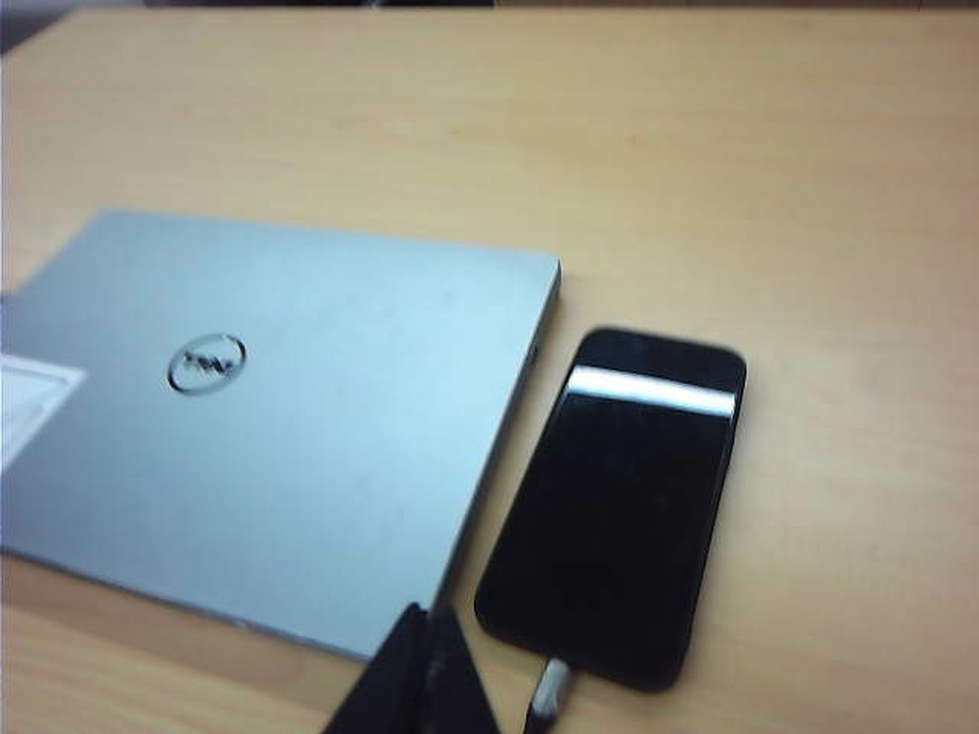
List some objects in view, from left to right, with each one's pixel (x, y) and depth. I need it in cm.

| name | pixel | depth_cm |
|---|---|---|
| white paper | [32, 392] | 36.1 |
| silver laptop | [292, 431] | 32.2 |
| charging cable | [546, 704] | 24.4 |
| black smartphone | [595, 565] | 27.1 |

